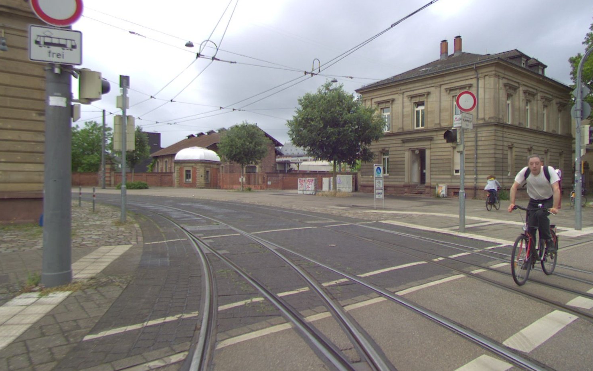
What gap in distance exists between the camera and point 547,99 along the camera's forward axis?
112ft

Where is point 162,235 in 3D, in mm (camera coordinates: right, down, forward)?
(-3634, 1311, 10897)

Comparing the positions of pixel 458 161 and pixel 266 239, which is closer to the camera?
pixel 266 239

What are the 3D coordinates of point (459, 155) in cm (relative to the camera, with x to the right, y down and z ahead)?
(1265, -225, 3081)

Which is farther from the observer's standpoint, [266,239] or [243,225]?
[243,225]

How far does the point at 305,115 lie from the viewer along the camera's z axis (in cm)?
3123

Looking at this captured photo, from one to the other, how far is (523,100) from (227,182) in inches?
1326

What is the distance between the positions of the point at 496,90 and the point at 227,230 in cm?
2448

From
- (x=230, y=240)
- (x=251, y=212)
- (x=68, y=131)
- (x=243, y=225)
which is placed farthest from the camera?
(x=68, y=131)

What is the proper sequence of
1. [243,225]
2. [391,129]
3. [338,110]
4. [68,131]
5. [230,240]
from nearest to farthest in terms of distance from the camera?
[230,240] < [243,225] < [338,110] < [391,129] < [68,131]

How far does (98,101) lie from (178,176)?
46.7 meters

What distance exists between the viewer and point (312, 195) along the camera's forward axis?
35.3 m

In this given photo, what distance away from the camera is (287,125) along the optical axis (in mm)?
33017

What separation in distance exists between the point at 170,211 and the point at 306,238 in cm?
1129

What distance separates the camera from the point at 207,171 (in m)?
51.0

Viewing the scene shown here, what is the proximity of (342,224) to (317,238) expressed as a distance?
11.1 ft

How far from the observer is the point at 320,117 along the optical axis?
3056 centimetres

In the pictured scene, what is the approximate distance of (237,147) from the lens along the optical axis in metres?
39.4

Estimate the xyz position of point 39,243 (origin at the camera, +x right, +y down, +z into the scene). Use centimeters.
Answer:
(-585, 126, 911)

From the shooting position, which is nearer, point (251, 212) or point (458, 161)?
point (251, 212)

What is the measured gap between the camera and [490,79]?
2851 cm

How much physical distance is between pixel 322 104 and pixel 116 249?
2481cm

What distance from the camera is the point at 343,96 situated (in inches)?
1289
